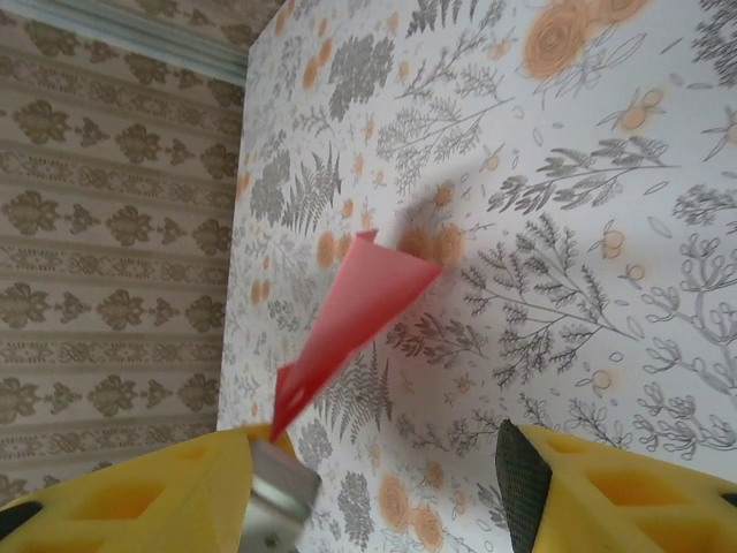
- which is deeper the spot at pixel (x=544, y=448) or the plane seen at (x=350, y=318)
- the plane seen at (x=350, y=318)
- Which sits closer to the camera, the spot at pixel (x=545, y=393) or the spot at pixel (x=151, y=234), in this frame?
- the spot at pixel (x=545, y=393)
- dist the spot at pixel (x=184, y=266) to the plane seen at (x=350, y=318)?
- 594 millimetres
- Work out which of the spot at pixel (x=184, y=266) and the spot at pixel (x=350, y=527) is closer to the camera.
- the spot at pixel (x=350, y=527)
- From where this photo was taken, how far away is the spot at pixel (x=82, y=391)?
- 709 millimetres
